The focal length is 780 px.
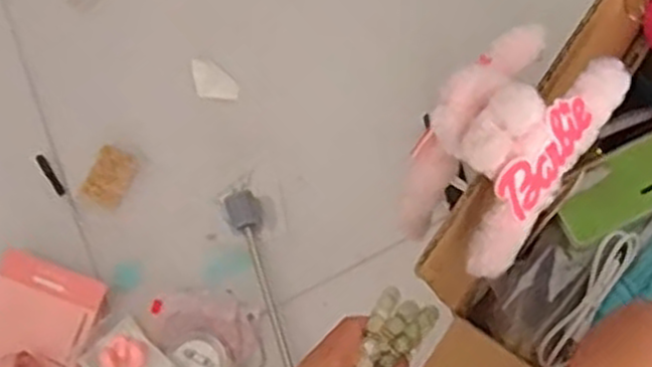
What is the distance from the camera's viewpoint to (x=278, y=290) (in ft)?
2.109

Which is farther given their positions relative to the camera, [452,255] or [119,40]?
[119,40]

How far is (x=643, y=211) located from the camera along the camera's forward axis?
475 millimetres

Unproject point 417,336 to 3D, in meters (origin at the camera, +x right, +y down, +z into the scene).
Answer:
(0.053, 0.086, 0.448)

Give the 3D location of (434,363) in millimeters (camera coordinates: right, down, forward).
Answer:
(59, 96, 422)

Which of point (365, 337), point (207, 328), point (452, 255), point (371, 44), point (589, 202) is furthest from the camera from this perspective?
point (371, 44)

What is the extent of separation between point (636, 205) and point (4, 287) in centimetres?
49.1

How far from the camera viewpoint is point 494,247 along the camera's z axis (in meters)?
0.346

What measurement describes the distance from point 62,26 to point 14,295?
23.5 centimetres

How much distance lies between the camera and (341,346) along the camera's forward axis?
434 mm

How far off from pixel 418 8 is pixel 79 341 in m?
0.394

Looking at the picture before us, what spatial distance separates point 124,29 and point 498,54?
45.5cm

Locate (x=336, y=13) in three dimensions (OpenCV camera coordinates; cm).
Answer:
(1.1, -15.7, 71.8)

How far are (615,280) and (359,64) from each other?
0.337m

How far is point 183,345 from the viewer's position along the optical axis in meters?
0.642

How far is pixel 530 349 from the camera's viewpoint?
0.477 m

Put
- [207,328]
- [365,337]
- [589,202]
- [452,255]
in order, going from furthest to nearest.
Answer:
1. [207,328]
2. [589,202]
3. [365,337]
4. [452,255]

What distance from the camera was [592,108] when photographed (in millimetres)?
339

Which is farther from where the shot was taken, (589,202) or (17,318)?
(17,318)

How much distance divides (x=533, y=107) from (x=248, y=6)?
449 mm

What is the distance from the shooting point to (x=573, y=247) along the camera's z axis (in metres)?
0.478

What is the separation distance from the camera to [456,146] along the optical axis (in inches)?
13.06

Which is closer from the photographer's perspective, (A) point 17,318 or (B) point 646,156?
(B) point 646,156
